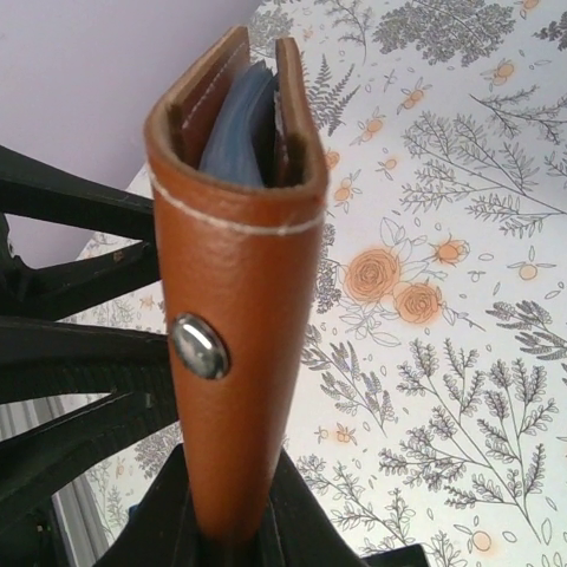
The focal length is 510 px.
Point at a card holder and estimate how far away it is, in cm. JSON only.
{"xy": [238, 219], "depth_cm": 3.7}
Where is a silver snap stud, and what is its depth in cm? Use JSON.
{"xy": [199, 347], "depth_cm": 4.5}
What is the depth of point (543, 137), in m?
0.31
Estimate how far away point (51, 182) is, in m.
0.13
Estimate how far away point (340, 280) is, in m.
0.37
